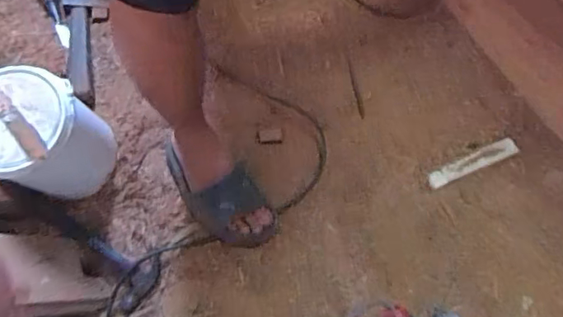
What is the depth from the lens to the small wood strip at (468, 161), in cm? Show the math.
Edges: (427, 182), (515, 143)
Actual size parallel to the image plane ≈ 19.0 cm
Size in the image = √((515 − 427)² + (182 − 143)²) = 96 px
Focal length ≈ 510 px
Depth = focal length × actual size ÷ size in the image = 510 × 19.0 ÷ 96 = 100.9 cm
